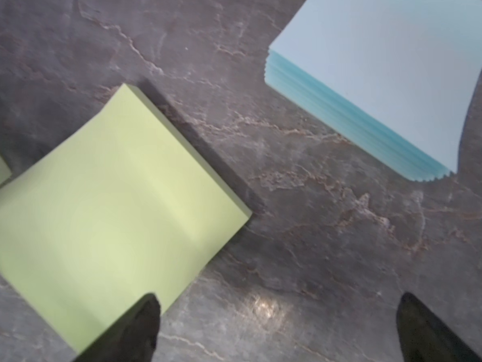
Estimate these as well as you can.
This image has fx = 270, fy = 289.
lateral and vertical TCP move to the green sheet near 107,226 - 3 in left; 0 in up
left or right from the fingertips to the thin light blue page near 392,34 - right
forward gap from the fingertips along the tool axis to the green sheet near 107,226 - 1 in
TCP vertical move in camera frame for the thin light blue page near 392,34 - up
